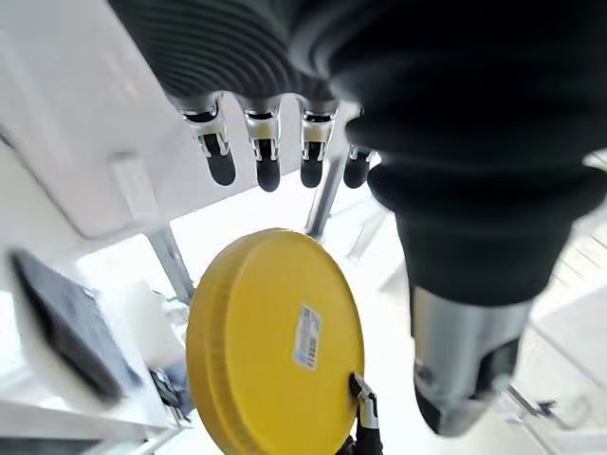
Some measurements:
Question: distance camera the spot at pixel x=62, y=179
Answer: approx. 62.5 cm

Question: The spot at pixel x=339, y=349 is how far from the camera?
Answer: approx. 29.4 cm

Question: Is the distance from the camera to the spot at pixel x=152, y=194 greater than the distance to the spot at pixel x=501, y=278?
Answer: yes

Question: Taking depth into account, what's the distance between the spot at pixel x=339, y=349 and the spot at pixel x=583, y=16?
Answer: approx. 29.1 cm

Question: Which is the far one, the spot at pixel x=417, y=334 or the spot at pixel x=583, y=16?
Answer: the spot at pixel x=417, y=334

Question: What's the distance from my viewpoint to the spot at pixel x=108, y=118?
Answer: approx. 54.6 cm

